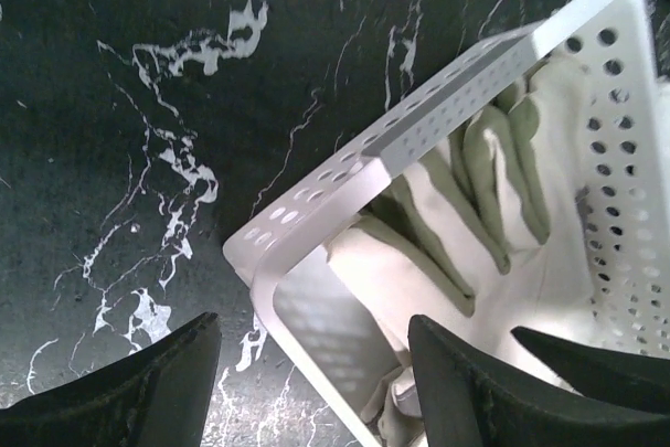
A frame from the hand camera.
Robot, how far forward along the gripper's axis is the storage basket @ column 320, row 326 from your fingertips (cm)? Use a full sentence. Along the gripper's pointing direction, the storage basket @ column 320, row 326 lies ahead of the fingertips by 5.4 centimeters.
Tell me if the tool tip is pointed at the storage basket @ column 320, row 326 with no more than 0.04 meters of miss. no
